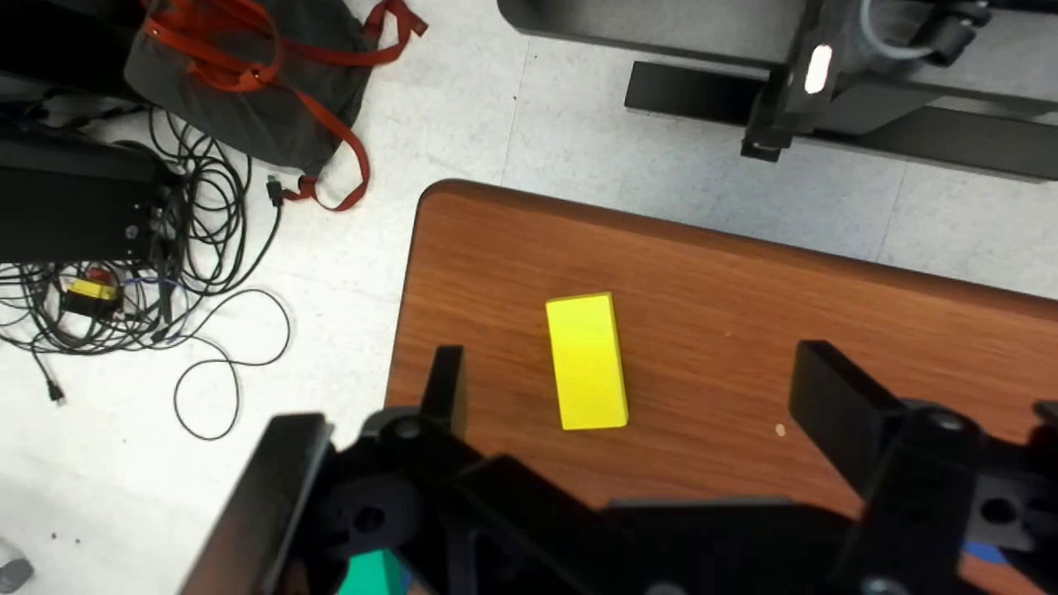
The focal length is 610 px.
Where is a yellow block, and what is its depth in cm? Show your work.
Pixel: (585, 349)
Edges: (578, 297), (596, 428)
Span in pixels = sqrt((596 - 578)^2 + (428 - 297)^2) = 132 px
True span ≈ 5.9 cm
Depth = focal length * true span / span in pixels = 610 * 5.9 / 132 = 27.3 cm
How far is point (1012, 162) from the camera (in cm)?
83.6
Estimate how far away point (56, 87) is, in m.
1.045
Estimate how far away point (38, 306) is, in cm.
136.5
